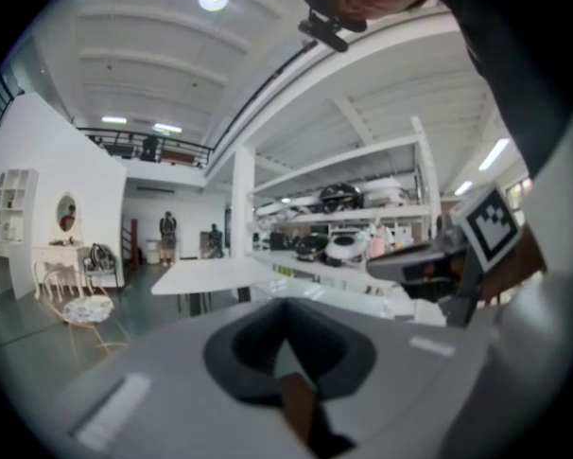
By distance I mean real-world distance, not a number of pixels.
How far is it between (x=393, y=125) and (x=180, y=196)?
5.592m

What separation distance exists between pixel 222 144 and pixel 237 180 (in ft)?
3.663

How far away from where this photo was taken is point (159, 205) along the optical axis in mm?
3453

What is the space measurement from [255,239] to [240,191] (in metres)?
5.201

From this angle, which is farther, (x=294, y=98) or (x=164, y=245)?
(x=164, y=245)

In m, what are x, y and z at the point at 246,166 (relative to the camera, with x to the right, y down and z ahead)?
(-0.586, -0.932, 1.935)

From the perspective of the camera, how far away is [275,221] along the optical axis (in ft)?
4.542

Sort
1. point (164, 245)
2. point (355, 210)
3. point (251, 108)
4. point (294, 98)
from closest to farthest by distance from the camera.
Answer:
1. point (355, 210)
2. point (294, 98)
3. point (251, 108)
4. point (164, 245)

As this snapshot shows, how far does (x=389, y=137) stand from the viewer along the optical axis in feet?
5.896

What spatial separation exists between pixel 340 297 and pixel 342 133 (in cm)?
235.2

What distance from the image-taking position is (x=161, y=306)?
4.499ft

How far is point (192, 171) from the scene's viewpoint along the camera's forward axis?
3.249 metres

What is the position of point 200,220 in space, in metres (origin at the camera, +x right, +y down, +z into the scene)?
(-2.959, -0.291, 4.465)

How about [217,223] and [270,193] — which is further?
[217,223]

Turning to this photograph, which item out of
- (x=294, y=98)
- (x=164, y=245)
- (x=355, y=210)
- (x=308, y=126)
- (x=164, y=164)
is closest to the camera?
(x=355, y=210)

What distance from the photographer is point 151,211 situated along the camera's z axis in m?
3.288

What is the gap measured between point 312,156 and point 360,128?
127.3 centimetres

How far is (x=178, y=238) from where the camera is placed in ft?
12.804

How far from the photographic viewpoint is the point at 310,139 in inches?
85.49

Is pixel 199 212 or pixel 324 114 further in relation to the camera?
pixel 199 212

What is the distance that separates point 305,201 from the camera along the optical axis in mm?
1267

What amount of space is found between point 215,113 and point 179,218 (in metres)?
4.113

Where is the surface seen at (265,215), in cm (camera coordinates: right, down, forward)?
(-23.4, -15.6, 154.4)
